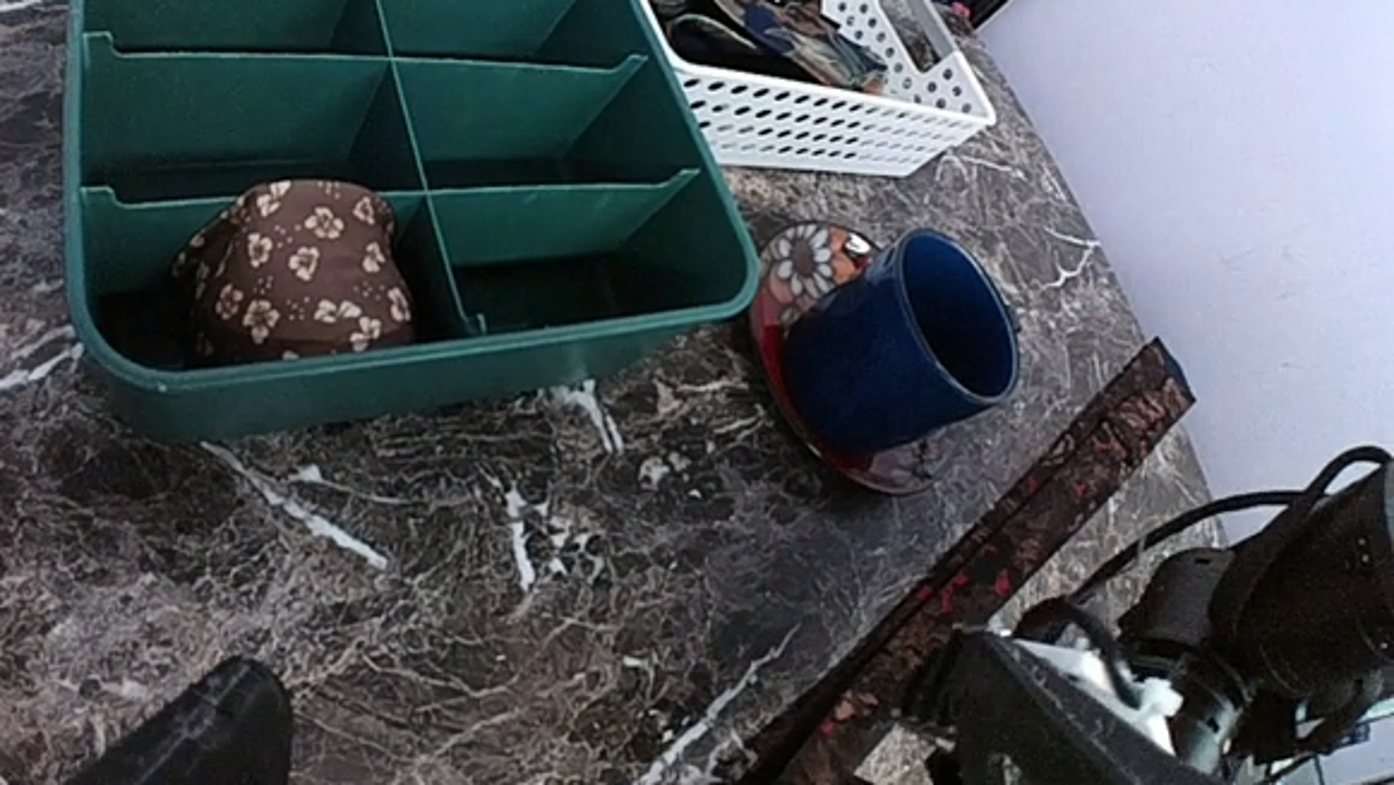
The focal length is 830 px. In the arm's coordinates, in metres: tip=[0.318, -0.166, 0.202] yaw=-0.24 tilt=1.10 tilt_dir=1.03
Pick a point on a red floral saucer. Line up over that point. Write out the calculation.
Red floral saucer: at (809, 260)
Spot straight below the gripper: (327, 727)
Offset right in the picture ≈ 0.225 m
Offset up in the picture ≈ 0.250 m
Picture right, in the arm's axes = (cos(yaw), sin(yaw)) = (cos(-0.24), sin(-0.24)) = (0.971, -0.238)
Picture up, in the arm's axes = (-sin(yaw), cos(yaw)) = (0.238, 0.971)
Move = offset right × picture right + offset up × picture up = 0.225 × (0.971, -0.238) + 0.250 × (0.238, 0.971) = (0.278, 0.189) m
Target = tip + move = (0.318, -0.166) + (0.278, 0.189) = (0.596, 0.023) m
Distance to move = √(0.278² + 0.189²) = 0.336 m
Lined up before the move (within 0.02 m)? 0.336 ≥ 0.02, so no
